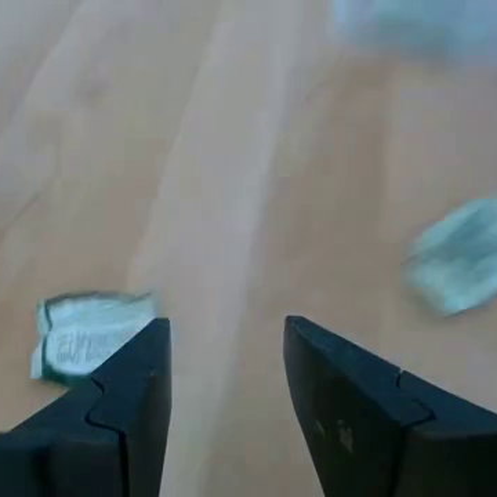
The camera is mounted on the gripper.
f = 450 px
Query: Left of the end effector or right of it, where's the green-and-white Stevia sachet at (493, 240)? Tell me briefly.
Result: To center on the green-and-white Stevia sachet at (493, 240), the arm must translate right.
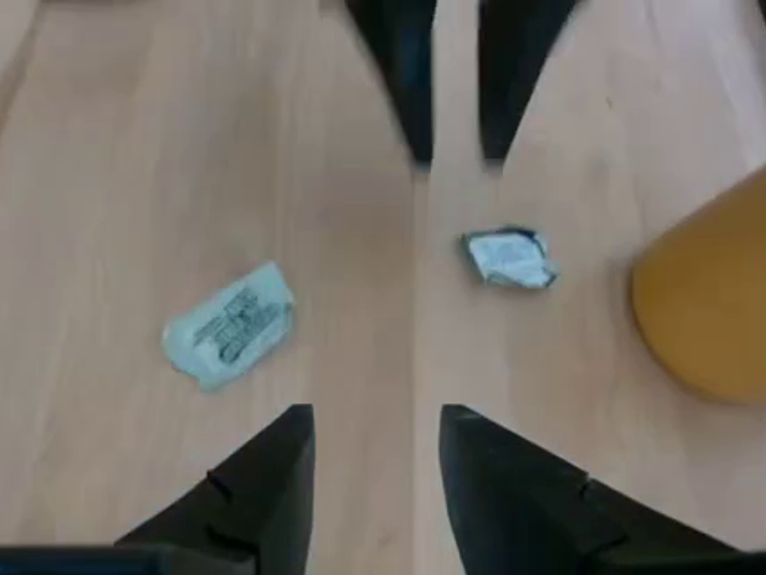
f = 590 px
Query: Left of the end effector or right of it, where's the amber cup? Tell me briefly.
Result: To center on the amber cup, the arm must translate right.
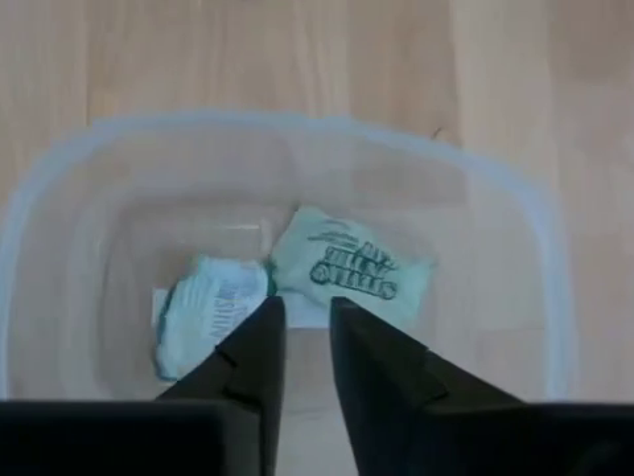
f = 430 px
Query: Left of the end effector or right of it, where's the green-and-white Stevia sachet at (333, 262)? Tell me briefly.
Result: To center on the green-and-white Stevia sachet at (333, 262), the arm must translate right.
